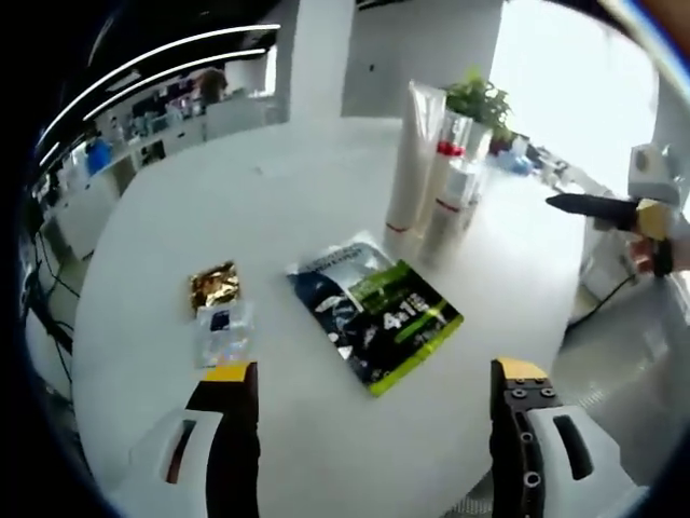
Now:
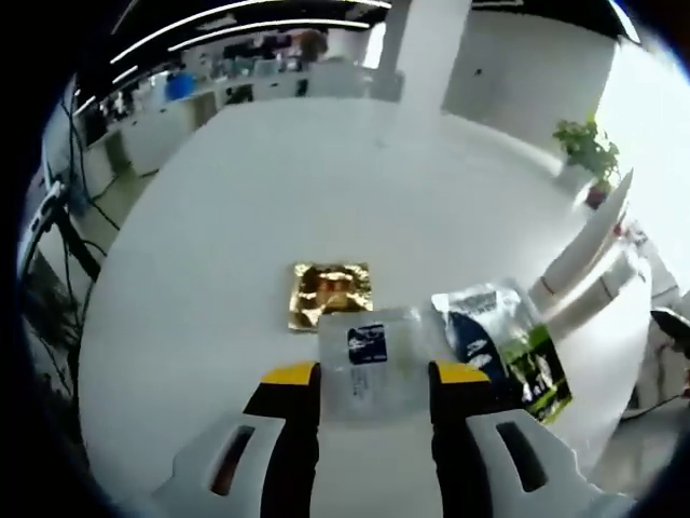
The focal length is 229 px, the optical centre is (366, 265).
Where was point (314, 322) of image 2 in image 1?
[203, 306]
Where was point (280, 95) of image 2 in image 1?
[188, 143]
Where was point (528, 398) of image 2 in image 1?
[395, 325]
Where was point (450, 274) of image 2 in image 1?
[301, 248]
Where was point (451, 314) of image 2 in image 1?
[298, 276]
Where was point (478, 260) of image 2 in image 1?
[330, 230]
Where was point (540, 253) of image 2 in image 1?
hidden
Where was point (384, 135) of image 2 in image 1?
[264, 158]
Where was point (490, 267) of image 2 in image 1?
[342, 232]
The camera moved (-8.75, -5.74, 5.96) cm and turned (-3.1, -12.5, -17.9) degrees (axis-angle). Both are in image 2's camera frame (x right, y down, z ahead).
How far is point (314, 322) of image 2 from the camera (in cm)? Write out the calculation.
In image 1: (203, 306)
Lens distortion: too large to triangulate
Estimated depth: about 16.0 cm
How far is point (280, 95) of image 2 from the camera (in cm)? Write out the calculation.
In image 1: (188, 143)
Lens distortion: too large to triangulate
Estimated depth: about 146.5 cm
